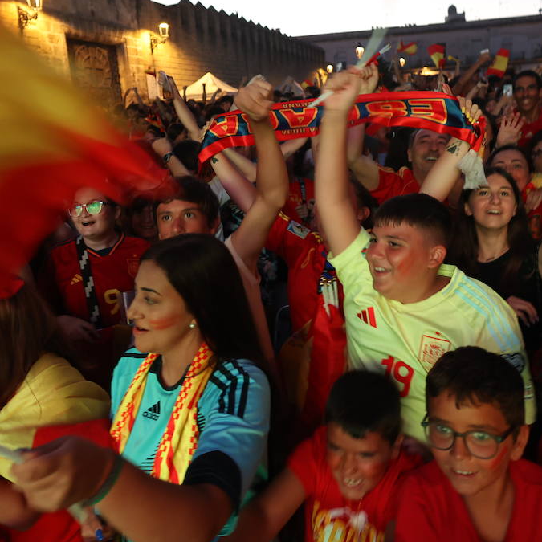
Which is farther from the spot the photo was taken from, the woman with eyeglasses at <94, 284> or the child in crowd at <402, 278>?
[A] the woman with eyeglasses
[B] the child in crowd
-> A
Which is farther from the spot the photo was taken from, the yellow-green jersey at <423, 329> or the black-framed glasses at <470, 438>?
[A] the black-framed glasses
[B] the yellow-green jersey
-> B
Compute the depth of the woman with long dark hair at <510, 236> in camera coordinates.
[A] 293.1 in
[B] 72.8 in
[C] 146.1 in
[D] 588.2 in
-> B
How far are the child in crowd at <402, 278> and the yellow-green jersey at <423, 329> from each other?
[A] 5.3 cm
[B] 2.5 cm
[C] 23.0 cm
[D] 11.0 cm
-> D
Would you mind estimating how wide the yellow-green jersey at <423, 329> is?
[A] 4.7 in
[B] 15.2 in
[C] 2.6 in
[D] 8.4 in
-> B
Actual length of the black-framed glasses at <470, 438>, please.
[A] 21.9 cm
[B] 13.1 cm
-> B
